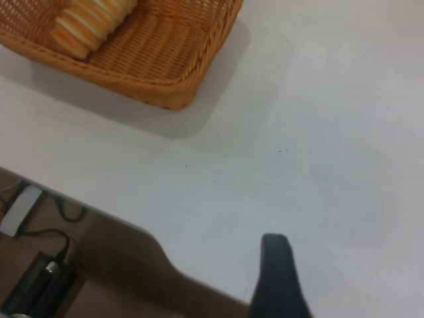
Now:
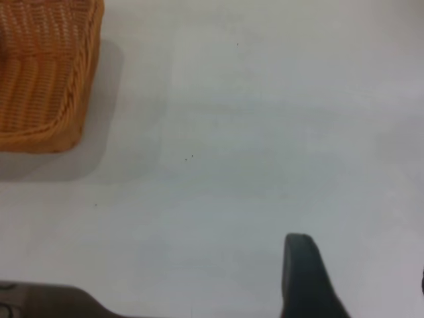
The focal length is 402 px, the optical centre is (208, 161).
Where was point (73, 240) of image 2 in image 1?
[158, 191]
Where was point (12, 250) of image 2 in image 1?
[105, 182]
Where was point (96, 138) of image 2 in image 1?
[203, 107]
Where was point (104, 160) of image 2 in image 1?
[205, 129]
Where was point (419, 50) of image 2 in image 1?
out of view
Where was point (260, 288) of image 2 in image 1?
[318, 295]
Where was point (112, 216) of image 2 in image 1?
[199, 181]
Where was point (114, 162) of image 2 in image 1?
[214, 134]
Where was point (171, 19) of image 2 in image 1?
[305, 15]
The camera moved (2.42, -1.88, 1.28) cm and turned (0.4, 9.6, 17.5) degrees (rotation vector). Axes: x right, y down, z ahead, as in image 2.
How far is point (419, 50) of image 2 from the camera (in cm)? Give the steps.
Match in image 1: out of view, so can't triangulate
Depth ≈ 52.1 cm
